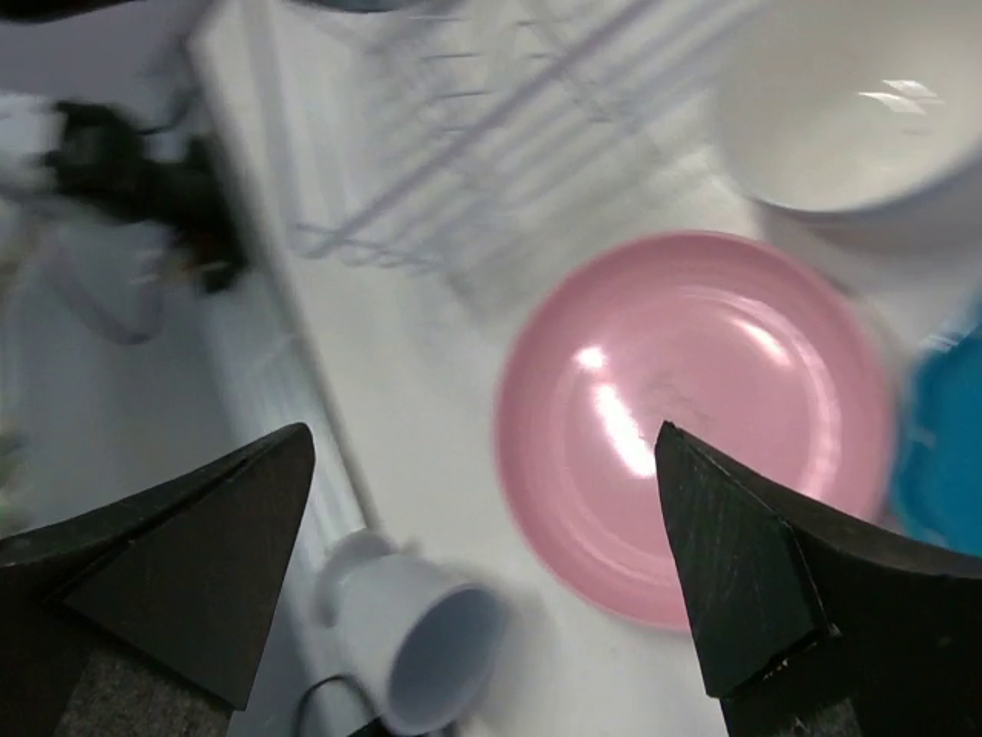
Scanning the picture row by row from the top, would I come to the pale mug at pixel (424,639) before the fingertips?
no
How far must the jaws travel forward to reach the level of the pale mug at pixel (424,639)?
around 2.3 centimeters
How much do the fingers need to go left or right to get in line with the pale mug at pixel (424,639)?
left: 4.2 centimeters
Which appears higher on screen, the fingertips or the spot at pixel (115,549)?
the fingertips
